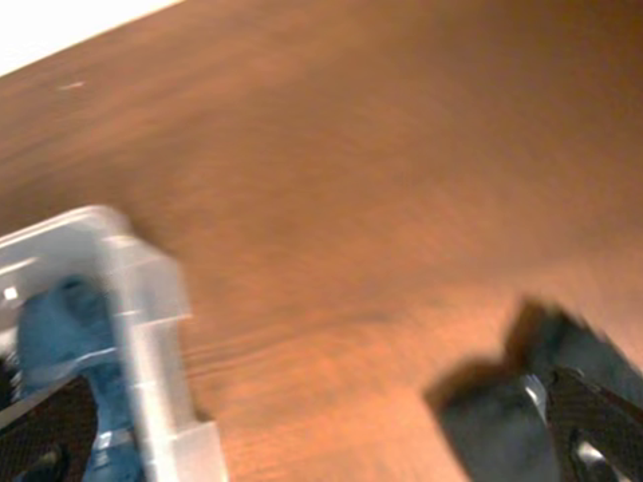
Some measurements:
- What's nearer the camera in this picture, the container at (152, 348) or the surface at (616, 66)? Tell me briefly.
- the container at (152, 348)
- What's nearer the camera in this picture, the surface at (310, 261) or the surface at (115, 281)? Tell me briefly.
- the surface at (115, 281)
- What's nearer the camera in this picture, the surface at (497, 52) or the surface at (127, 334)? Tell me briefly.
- the surface at (127, 334)
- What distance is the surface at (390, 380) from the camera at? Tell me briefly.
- Roughly 40.1 centimeters.
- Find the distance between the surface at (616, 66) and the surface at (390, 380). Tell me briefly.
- About 37.2 centimeters apart.
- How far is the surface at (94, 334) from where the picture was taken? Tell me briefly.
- Roughly 35.7 centimeters from the viewpoint.
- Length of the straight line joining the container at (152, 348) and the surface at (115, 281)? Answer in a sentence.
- I get 5.5 centimeters.
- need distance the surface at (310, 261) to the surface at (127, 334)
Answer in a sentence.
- I'd say 18.7 centimeters.
